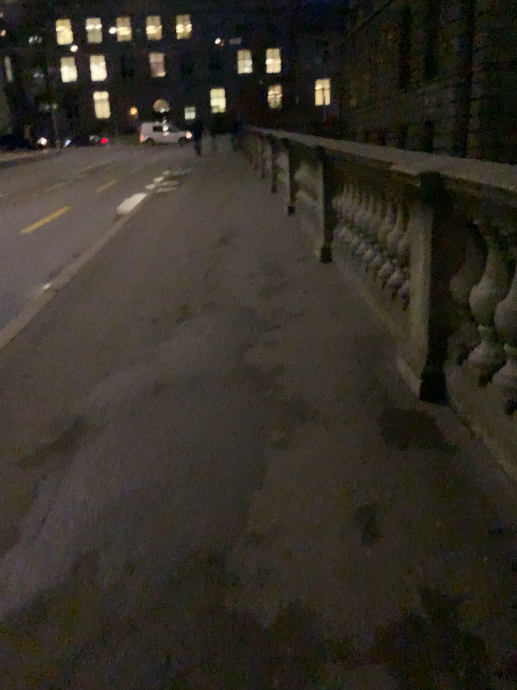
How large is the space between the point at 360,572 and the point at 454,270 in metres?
1.50

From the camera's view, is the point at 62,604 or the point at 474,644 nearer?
the point at 474,644

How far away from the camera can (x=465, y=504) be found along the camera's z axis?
2.16 metres

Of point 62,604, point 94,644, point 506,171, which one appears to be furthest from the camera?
point 506,171

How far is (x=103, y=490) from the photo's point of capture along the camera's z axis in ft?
8.08

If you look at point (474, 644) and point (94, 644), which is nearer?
point (474, 644)

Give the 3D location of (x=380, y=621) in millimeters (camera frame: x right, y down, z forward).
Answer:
(336, 758, 1710)

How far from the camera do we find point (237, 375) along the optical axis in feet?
11.4

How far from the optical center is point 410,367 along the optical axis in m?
3.18

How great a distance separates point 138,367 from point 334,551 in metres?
2.03

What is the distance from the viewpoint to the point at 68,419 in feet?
10.2

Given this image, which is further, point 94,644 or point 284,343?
point 284,343

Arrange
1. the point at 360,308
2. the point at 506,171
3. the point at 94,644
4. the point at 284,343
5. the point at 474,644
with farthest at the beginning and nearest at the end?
1. the point at 360,308
2. the point at 284,343
3. the point at 506,171
4. the point at 94,644
5. the point at 474,644

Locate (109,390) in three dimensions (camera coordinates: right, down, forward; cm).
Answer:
(-81, 25, 343)

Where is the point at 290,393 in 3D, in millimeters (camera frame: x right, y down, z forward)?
(163, 247, 3186)

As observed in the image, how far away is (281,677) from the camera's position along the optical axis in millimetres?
1569

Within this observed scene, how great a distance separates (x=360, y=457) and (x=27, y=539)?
1290 mm

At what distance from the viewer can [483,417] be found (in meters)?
2.45

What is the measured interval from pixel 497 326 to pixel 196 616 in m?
1.54

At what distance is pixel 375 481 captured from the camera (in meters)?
2.37

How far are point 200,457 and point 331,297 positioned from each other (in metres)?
2.42

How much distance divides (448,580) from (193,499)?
3.16 ft

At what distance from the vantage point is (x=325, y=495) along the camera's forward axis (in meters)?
2.30
